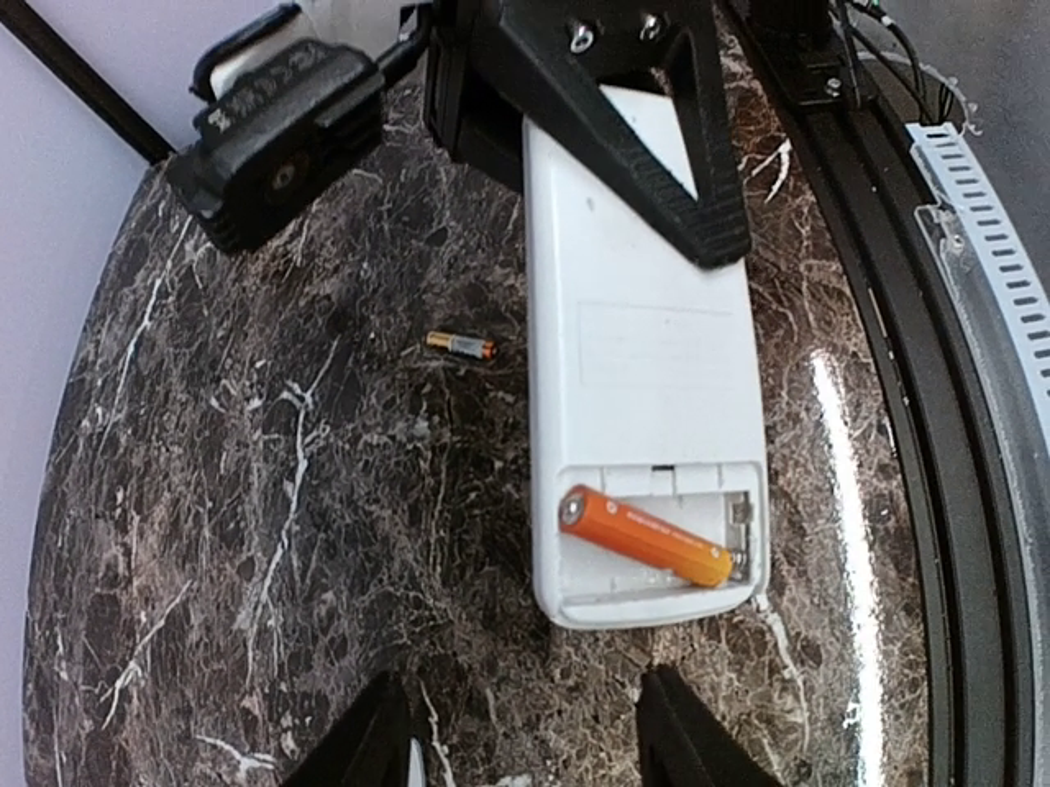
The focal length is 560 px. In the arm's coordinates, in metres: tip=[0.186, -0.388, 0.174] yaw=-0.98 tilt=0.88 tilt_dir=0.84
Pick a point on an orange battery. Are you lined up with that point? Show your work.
Orange battery: pixel (596, 517)
Going straight down, the gripper lands at: (628, 656)
Offset right in the picture ≈ 0.014 m (measured parallel to the ground, though from here the point appears left of the landing spot)
Offset up in the picture ≈ 0.033 m
Picture right, in the arm's axes = (cos(yaw), sin(yaw)) = (cos(-0.98), sin(-0.98)) = (0.557, -0.830)
Picture up, in the arm's axes = (-sin(yaw), cos(yaw)) = (0.830, 0.557)
Move = offset right · picture right + offset up · picture up = 0.014 · (0.557, -0.830) + 0.033 · (0.830, 0.557) = (0.035, 0.007) m
New position = tip + move = (0.186, -0.388) + (0.035, 0.007) = (0.221, -0.381) m
Length of the move = √(0.035² + 0.007²) = 0.036 m
Lined up (within 0.02 m)? 0.036 ≥ 0.02, so no
